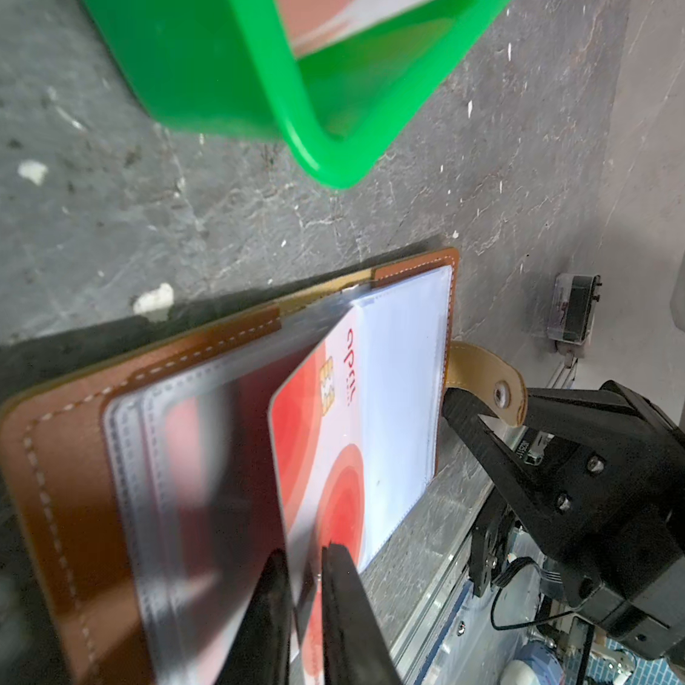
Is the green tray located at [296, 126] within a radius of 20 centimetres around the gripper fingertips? Yes.
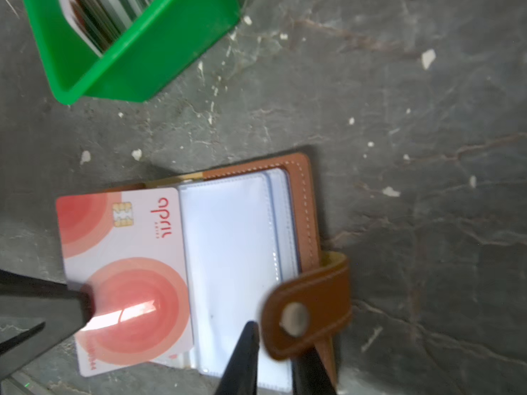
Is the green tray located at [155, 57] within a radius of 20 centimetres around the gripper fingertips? Yes.
